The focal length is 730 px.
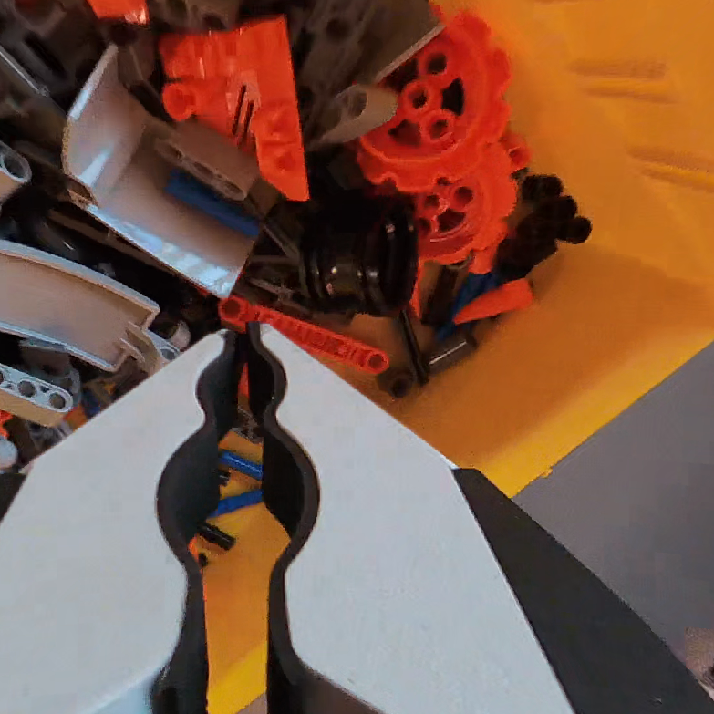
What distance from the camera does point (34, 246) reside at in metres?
0.164

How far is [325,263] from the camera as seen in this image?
180mm

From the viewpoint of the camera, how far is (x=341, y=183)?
175mm

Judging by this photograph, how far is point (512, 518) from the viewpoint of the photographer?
91 mm

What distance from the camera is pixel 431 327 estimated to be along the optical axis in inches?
9.10

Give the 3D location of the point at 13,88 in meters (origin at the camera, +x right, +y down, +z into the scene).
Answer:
(-0.066, -0.051, 0.135)

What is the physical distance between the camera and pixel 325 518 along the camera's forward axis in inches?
3.46

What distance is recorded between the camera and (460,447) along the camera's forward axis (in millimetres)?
209

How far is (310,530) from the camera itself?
86 millimetres

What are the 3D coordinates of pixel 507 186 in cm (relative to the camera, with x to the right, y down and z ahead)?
(3.5, -4.1, 19.2)

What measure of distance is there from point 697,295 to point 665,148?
5.0 centimetres

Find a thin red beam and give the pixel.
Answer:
(326, 343)
